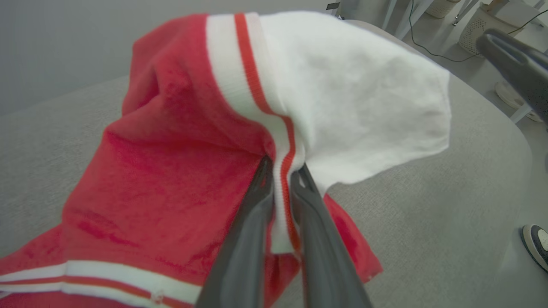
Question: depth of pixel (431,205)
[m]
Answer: 0.251 m

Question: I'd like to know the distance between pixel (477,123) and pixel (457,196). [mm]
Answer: 218 mm

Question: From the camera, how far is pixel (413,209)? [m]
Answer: 0.242 m

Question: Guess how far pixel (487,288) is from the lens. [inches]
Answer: 8.4 in

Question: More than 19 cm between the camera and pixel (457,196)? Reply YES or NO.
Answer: YES

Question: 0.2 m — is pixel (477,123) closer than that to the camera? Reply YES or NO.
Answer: NO

